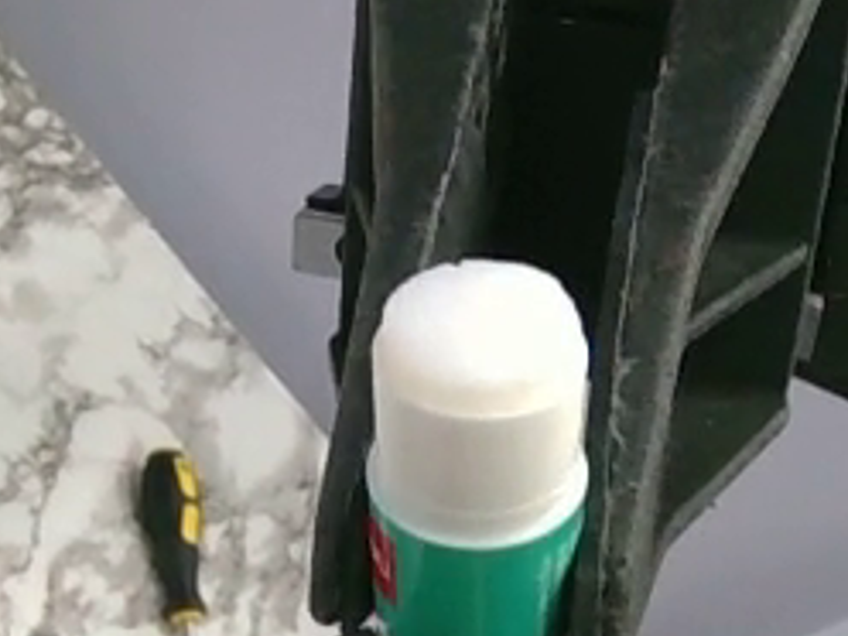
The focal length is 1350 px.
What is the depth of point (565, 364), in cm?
10.9
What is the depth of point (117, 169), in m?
0.768
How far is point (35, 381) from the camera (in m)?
0.602
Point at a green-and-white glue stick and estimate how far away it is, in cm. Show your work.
Position in the image: (477, 470)
Opposite edges: (377, 584), (562, 584)
Apparent span = 562 - 377 = 185 px
Physical span ≈ 1.6 cm
Distance = focal length · physical span / apparent span = 1350 · 1.6 / 185 = 11.7 cm
